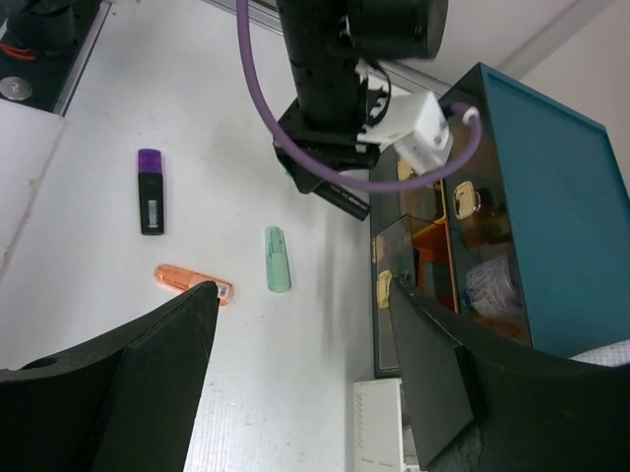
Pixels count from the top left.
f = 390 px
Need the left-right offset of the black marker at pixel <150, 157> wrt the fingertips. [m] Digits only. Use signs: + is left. +0.188
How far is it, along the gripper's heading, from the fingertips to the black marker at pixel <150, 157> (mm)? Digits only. 283
